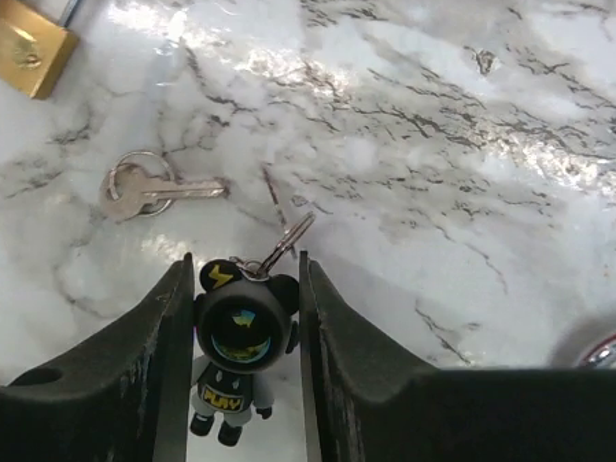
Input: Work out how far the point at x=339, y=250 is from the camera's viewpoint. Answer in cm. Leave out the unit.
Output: 17.5
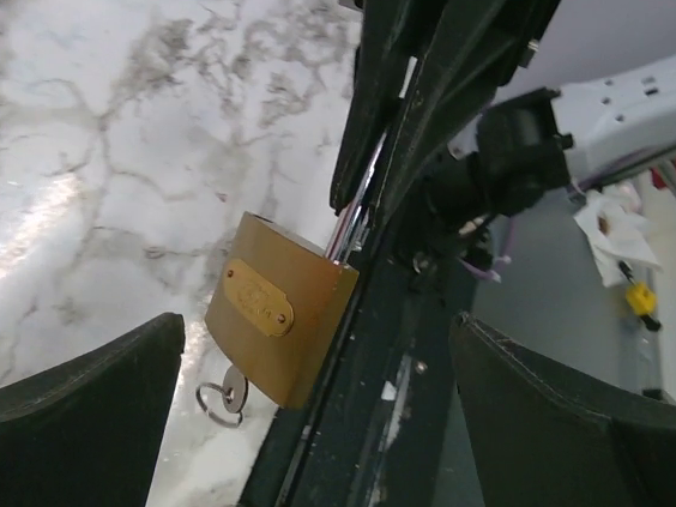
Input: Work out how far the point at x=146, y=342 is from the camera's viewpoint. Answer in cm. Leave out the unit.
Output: 12.1
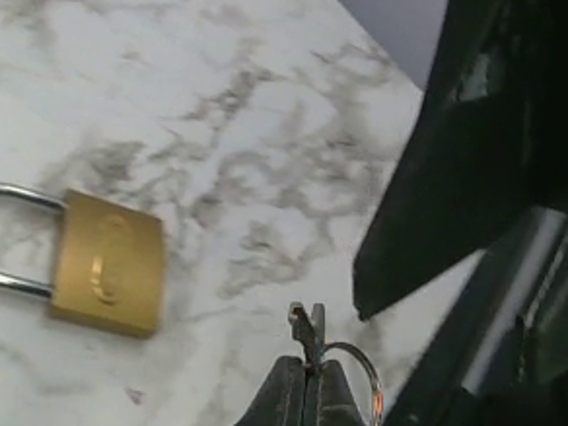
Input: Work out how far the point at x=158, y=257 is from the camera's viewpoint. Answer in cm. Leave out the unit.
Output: 38.0
